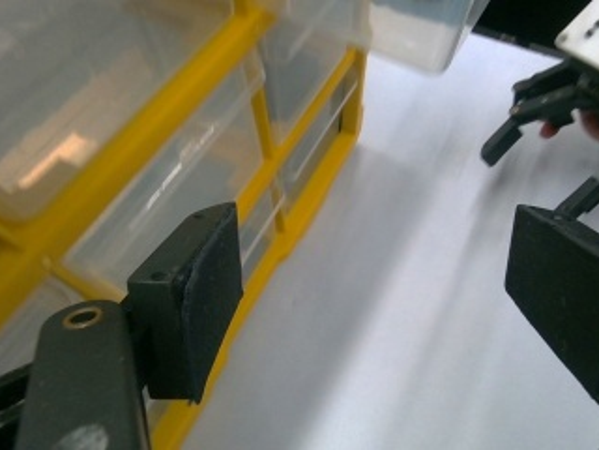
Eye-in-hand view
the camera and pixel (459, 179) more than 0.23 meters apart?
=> yes
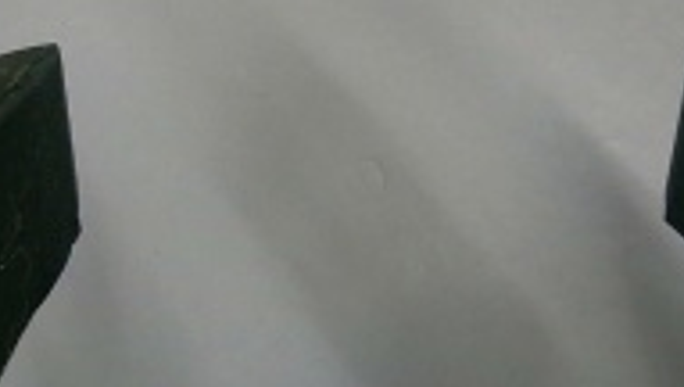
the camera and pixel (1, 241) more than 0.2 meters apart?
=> no
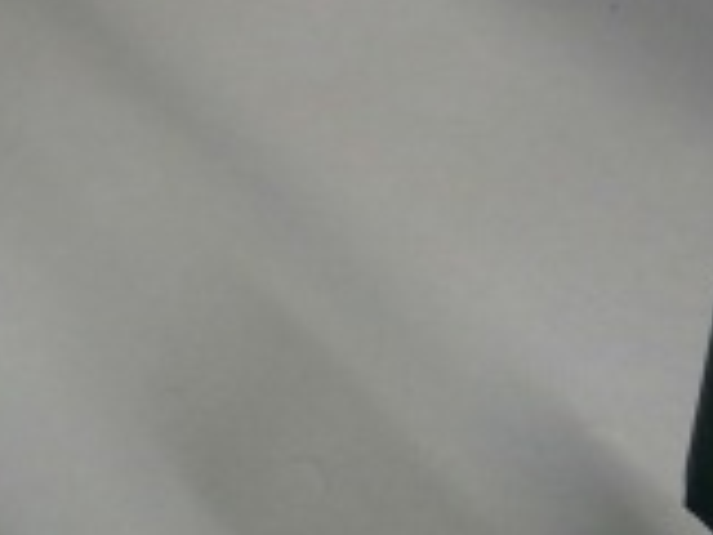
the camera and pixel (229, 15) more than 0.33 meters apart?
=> no
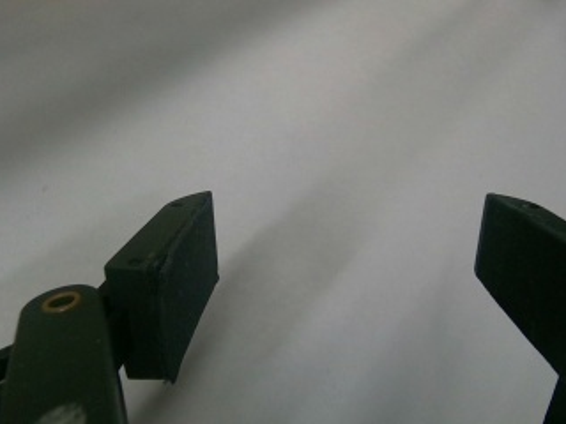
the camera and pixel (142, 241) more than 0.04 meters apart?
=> yes
